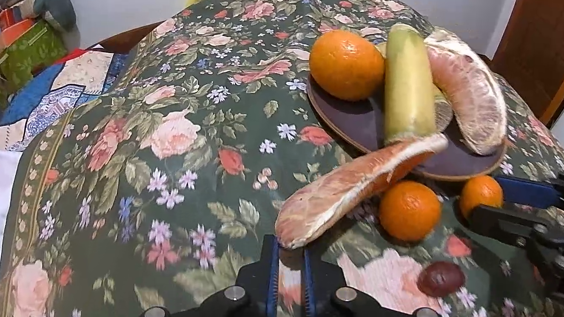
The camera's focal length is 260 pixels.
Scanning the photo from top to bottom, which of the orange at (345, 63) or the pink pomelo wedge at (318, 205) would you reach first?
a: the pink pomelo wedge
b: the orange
b: the orange
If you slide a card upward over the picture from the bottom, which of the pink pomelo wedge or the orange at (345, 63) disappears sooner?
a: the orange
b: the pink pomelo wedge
b: the pink pomelo wedge
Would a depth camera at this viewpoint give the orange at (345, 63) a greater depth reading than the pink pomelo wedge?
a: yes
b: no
a: yes
